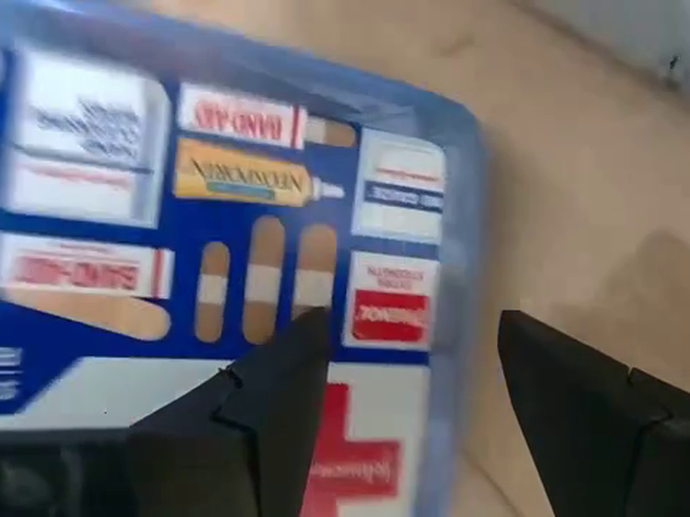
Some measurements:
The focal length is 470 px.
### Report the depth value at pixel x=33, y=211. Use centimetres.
10.4 centimetres.

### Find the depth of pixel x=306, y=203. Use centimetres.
11.4 centimetres.

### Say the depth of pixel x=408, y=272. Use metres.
0.120 metres.

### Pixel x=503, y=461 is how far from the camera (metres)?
0.121 metres.

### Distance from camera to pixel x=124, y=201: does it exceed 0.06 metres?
Yes.

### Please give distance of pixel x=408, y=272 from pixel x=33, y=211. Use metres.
0.085 metres.

